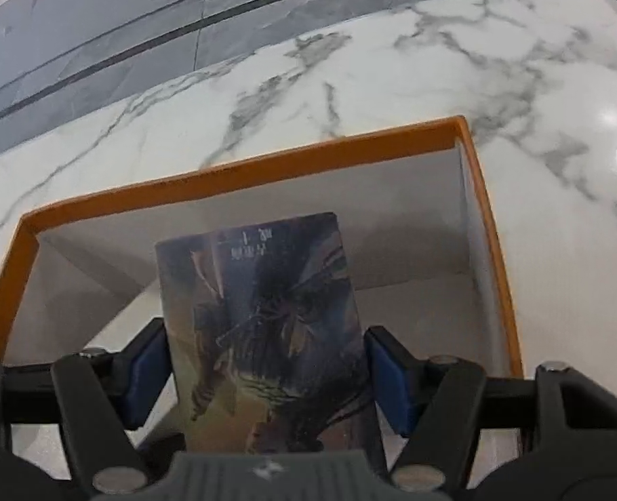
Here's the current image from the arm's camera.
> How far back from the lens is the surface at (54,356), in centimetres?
Roughly 23.7 centimetres from the viewpoint.
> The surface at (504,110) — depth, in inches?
The surface at (504,110) sits about 12.7 inches away.
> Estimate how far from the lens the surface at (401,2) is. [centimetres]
It's roughly 112.0 centimetres from the lens.
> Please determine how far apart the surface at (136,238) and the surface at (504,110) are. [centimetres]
25.1 centimetres
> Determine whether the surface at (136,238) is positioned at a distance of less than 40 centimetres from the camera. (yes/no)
yes
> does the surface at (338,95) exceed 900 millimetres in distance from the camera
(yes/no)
no
